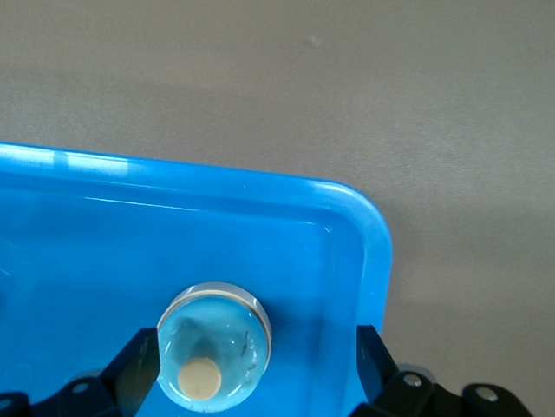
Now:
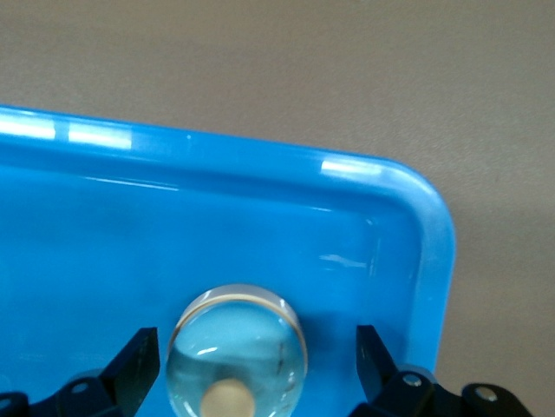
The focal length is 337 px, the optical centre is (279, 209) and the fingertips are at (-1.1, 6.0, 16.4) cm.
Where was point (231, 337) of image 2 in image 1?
[205, 325]
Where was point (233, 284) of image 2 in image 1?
[211, 281]
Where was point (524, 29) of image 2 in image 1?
[453, 69]
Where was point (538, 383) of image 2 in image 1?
[474, 359]
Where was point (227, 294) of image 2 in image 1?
[205, 289]
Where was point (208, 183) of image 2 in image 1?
[192, 201]
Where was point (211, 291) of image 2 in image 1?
[193, 287]
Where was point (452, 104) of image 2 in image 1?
[395, 130]
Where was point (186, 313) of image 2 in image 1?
[171, 304]
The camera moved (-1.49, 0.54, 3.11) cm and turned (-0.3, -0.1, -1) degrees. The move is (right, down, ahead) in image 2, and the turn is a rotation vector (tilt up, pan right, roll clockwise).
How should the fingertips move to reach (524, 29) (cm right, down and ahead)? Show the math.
Same point in image 1: (453, 69)
Lens distortion: small
Without the rotation = (453, 69) rotated by (0.3, 0.1, 1) degrees = (457, 70)
Shift in x = 457 − 524 = -67 px
Pixels from centre = 457 − 279 = 178 px
Depth = (focal length × move right − pixels from centre × move ahead) / shift = (337 × (-1.49) − 178 × 3.11) / (-67) = (-502.13 − 553.58) / (-67) = -1055.71 / (-67) = 15.8 cm
Right of the camera = (x − centre x) × depth / focal length = (524 − 279) × 15.8 / 337 = 11.5 cm
Down from the camera = (y − centre y) × depth / focal length = (29 − 209) × 15.8 / 337 = -8.4 cm
From the fingertips = (right, down, depth) − fingertips = (11.5, -8.4, 15.8) − (-1.1, 6.0, 16.4) = (12.6, -14.4, -0.6) cm
Between the fingers? no
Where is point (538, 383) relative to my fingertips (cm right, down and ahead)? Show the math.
Same point in image 1: (474, 359)
Lens distortion: small
Without the rotation = (474, 359) rotated by (0.3, 0.1, 1) degrees = (472, 360)
Shift in x = 472 − 538 = -66 px
Pixels from centre = 472 − 279 = 193 px
Depth = (focal length × move right − pixels from centre × move ahead) / shift = (337 × (-1.49) − 193 × 3.11) / (-66) = (-502.13 − 600.23) / (-66) = -1102.36 / (-66) = 16.7 cm
Right of the camera ≈ 13.0 cm
Down from the camera ≈ 8.7 cm
From the fingertips = (right, down, depth) − fingertips = (13.0, 8.7, 16.7) − (-1.1, 6.0, 16.4) = (14.1, 2.7, 0.3) cm
Between the fingers? no
